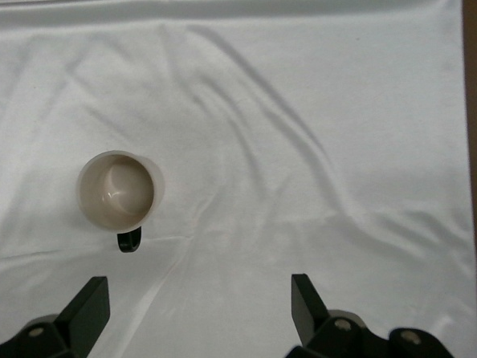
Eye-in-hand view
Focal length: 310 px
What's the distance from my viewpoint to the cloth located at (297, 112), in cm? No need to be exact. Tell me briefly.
44 centimetres, roughly.
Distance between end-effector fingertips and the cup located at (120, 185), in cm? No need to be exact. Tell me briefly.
31 centimetres, roughly.
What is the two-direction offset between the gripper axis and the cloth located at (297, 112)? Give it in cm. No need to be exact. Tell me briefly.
You'd move 12 centimetres to the right and 10 centimetres up.
